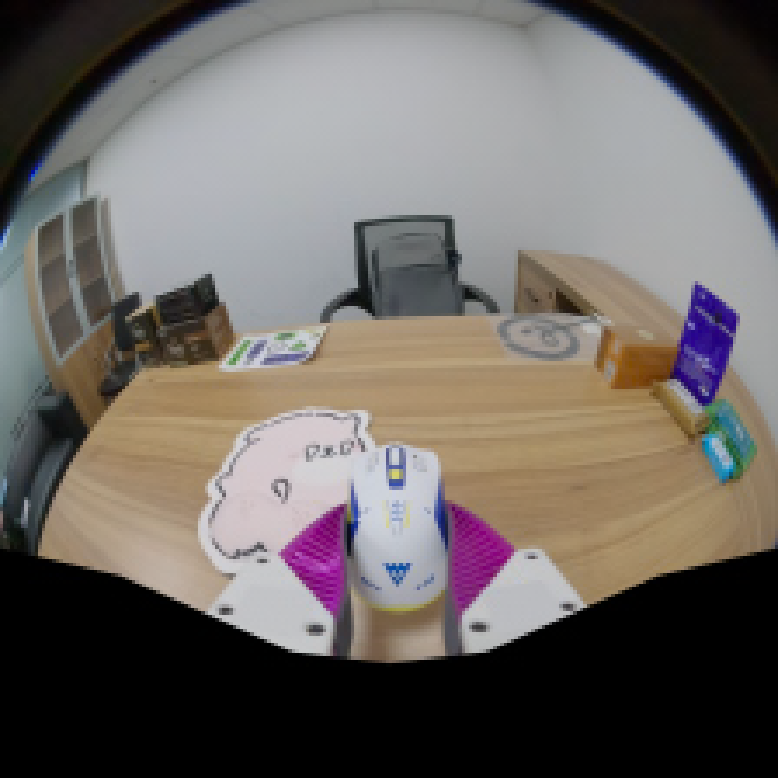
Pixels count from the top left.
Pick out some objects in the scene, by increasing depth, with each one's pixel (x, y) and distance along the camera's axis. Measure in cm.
1. pink mouse pad: [283, 474], 30.8 cm
2. orange cardboard box: [626, 356], 33.5 cm
3. gray cartoon mat: [550, 338], 49.7 cm
4. white green paper: [293, 345], 56.2 cm
5. wooden cabinet: [540, 290], 98.7 cm
6. black office chair: [408, 265], 107.7 cm

